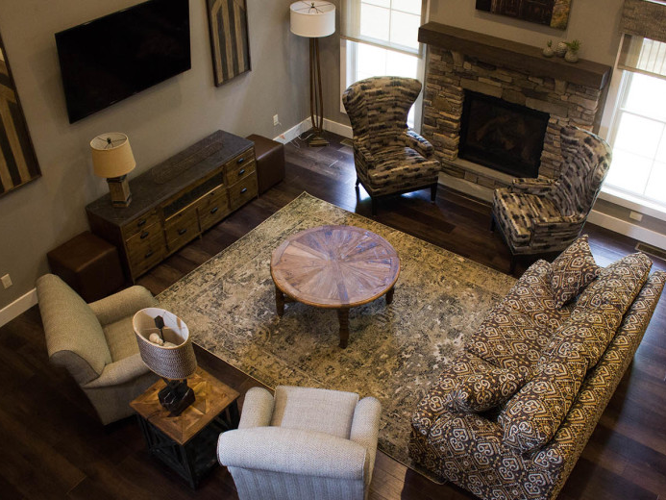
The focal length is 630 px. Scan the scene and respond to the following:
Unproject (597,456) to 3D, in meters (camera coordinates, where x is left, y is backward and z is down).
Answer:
(-1.72, -4.04, 1.34)

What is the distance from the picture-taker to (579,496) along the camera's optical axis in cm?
381

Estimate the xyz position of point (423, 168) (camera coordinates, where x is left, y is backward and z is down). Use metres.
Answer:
(-0.88, -6.08, -0.79)

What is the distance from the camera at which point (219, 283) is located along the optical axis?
540 cm

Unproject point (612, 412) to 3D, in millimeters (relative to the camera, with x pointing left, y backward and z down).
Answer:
(-1944, -4325, 1126)

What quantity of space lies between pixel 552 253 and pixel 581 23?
1977mm

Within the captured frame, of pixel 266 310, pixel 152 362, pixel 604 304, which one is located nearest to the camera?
pixel 152 362

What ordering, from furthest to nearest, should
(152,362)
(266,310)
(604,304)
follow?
1. (266,310)
2. (604,304)
3. (152,362)

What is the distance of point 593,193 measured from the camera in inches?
202

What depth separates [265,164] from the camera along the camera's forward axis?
6352 millimetres

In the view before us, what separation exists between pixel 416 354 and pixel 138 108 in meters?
3.12

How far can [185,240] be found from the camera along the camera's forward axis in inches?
226

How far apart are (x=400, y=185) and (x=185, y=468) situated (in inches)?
134

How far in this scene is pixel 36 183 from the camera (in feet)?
15.9

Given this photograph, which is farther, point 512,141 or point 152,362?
point 512,141

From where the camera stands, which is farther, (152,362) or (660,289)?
(660,289)

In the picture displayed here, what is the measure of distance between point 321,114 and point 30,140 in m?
3.44

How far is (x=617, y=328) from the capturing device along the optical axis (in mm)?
3919

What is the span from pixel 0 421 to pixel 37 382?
364 mm

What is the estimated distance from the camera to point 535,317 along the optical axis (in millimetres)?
4460

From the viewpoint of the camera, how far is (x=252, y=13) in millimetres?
6178

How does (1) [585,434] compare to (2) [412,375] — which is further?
(2) [412,375]

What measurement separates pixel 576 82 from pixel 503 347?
8.39ft
